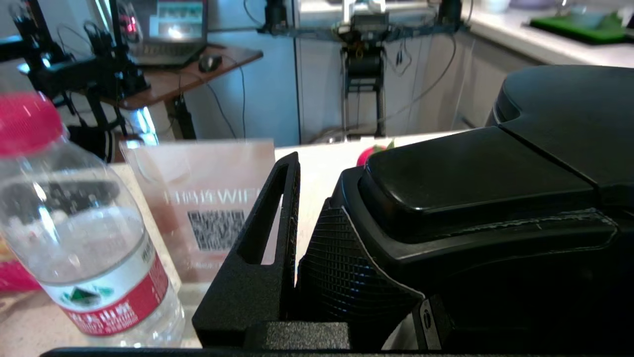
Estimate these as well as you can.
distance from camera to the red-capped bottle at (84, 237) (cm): 17
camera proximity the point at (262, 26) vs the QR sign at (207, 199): QR sign at (207, 199)
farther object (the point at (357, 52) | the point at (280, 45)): point at (280, 45)
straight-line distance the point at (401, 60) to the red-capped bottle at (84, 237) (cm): 152
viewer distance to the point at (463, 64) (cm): 135
